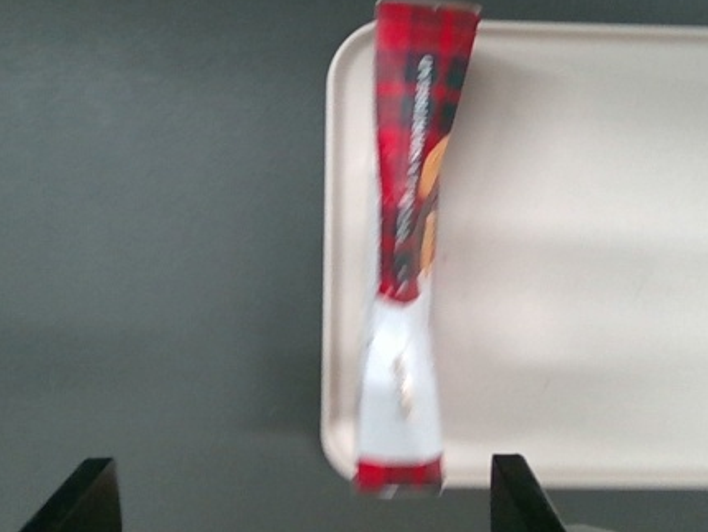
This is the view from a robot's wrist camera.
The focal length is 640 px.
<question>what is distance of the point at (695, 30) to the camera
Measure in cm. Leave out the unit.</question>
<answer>34.8</answer>
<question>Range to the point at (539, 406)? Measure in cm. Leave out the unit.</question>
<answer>38.8</answer>
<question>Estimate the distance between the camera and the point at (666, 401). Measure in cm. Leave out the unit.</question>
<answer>39.0</answer>
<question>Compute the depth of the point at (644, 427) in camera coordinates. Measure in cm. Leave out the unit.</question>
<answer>39.3</answer>
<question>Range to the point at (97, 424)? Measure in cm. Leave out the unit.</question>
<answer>38.6</answer>
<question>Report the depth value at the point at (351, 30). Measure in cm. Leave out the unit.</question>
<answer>34.8</answer>
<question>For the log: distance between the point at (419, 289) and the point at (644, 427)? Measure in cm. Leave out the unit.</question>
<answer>17.3</answer>
